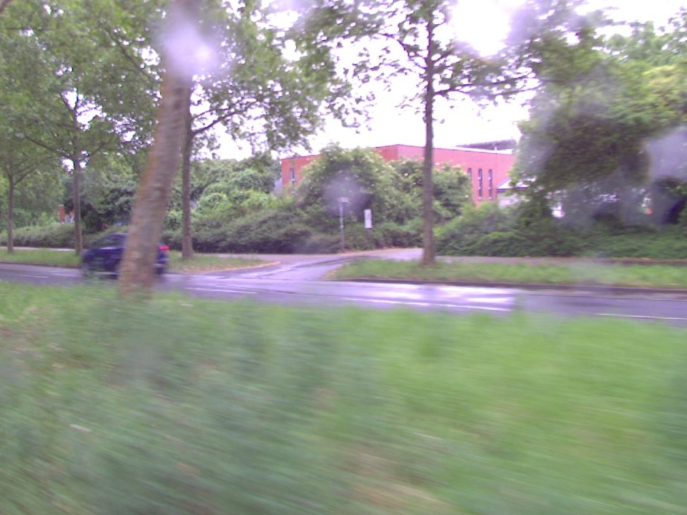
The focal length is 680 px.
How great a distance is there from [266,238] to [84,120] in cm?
1453

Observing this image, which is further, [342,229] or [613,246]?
[342,229]

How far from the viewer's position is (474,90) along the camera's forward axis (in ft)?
69.5

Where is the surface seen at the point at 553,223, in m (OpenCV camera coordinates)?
(7.61, -1.21, 25.01)

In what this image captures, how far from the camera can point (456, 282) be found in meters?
18.6

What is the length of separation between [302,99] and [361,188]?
9312 mm

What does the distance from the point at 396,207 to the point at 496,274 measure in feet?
66.2

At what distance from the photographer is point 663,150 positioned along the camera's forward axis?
83.1 ft

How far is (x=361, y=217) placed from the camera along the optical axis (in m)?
35.1

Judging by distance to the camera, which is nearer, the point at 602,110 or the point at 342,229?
the point at 602,110

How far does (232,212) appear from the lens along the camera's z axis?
40.2 metres

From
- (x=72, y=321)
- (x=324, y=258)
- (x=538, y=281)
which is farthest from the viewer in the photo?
(x=324, y=258)

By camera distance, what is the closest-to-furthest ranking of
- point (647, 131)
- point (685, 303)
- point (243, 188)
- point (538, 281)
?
point (685, 303) → point (538, 281) → point (647, 131) → point (243, 188)

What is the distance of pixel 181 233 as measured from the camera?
40.7m

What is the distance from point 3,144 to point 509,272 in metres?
30.8

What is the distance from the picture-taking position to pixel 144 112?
34.0 meters

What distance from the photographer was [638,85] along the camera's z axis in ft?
61.2

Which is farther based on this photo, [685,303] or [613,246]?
[613,246]

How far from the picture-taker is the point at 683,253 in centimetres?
2143

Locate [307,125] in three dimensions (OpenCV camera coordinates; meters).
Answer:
(-1.54, -5.47, 28.58)

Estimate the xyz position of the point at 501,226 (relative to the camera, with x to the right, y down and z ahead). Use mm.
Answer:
(6298, -1220, 27443)

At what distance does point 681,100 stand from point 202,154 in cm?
2105

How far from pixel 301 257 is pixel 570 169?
1217 centimetres
